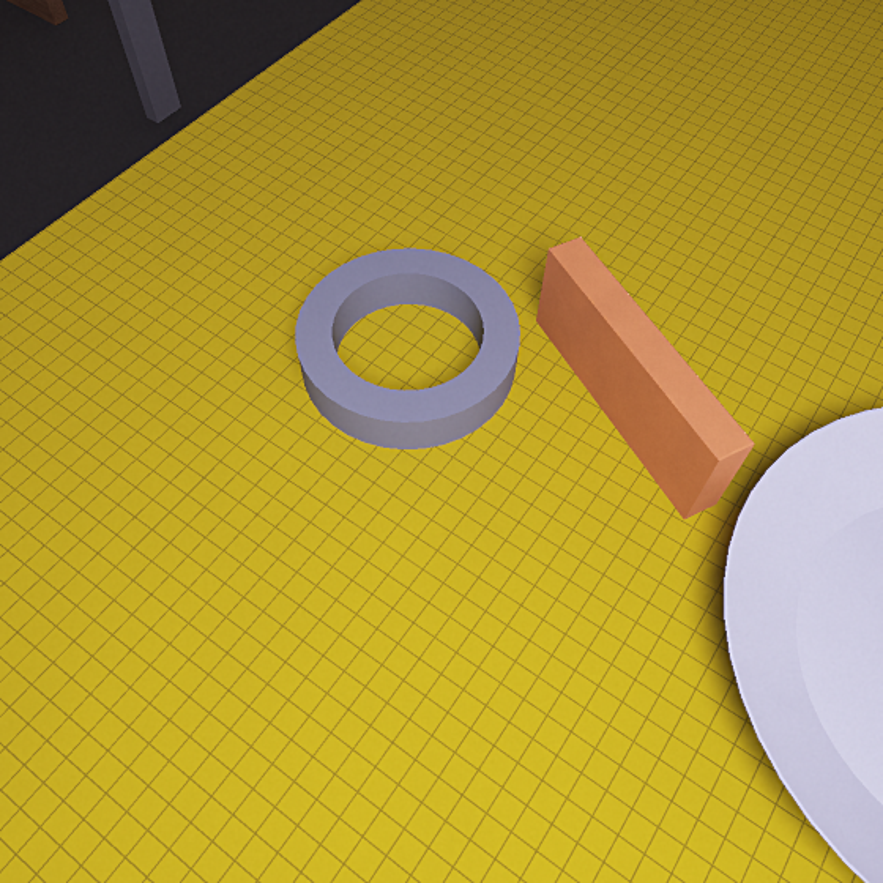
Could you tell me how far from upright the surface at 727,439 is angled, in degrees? 90°
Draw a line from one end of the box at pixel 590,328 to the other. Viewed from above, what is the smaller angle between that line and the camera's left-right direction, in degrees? 63°
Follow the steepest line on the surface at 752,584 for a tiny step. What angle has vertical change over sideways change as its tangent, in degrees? 34°
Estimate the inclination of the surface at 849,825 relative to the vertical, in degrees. 56°
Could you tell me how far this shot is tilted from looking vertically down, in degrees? 32°
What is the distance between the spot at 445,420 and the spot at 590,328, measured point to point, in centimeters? 8cm
